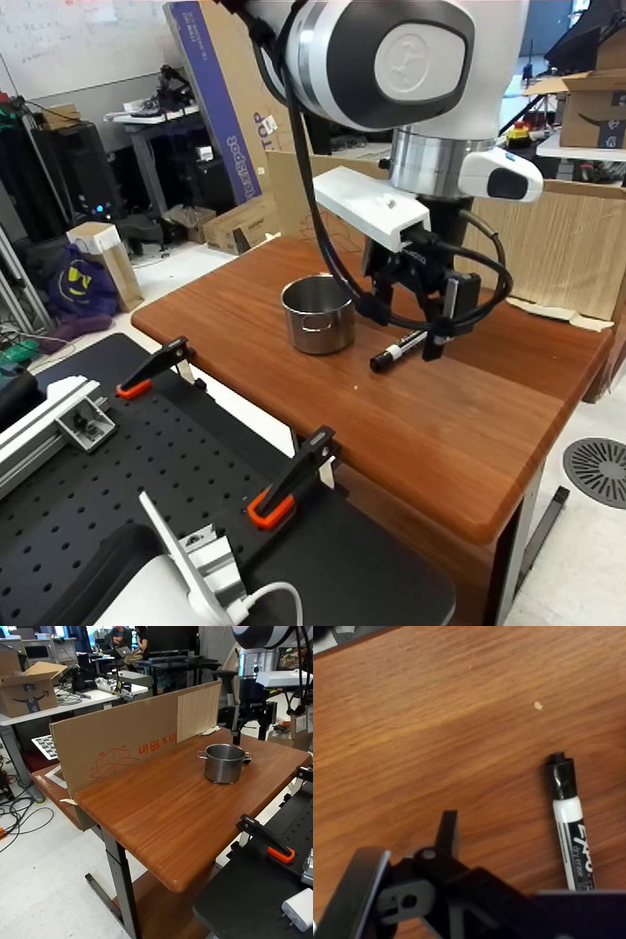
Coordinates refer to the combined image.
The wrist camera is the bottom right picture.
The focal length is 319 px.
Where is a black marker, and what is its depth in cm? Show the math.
Pixel: (574, 834)
Endpoints: (556, 824), (583, 819)
Apparent size = sqrt((583 - 556)^2 + (824 - 819)^2) = 27 px
Actual size ≈ 1.6 cm
Distance from the camera = focal length * actual size / apparent size = 319 * 1.6 / 27 = 18.9 cm
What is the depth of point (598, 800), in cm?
21.0
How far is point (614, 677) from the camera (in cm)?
19.7
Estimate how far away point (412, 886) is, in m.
0.10
